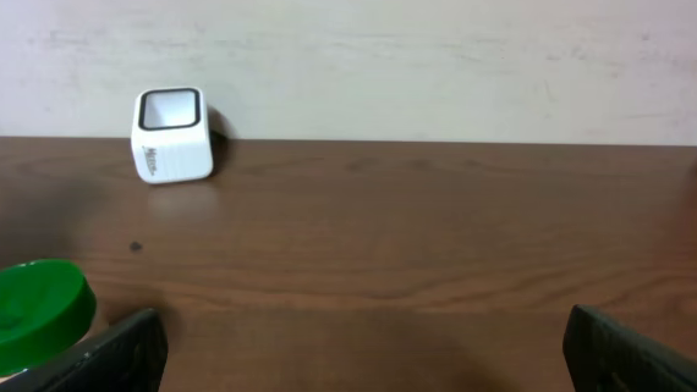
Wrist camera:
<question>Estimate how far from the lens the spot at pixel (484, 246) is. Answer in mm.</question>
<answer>386 millimetres</answer>
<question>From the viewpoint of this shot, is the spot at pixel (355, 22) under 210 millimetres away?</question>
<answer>no</answer>
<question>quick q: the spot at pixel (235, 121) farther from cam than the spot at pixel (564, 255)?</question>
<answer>yes</answer>
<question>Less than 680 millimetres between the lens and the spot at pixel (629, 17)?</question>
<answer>yes</answer>
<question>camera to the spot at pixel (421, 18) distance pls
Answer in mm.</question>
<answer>518 millimetres</answer>
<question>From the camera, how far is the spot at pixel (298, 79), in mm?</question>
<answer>566 millimetres</answer>
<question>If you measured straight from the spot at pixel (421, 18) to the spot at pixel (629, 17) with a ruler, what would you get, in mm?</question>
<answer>273 millimetres</answer>
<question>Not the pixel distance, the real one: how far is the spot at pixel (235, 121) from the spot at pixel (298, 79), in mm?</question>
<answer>118 millimetres</answer>
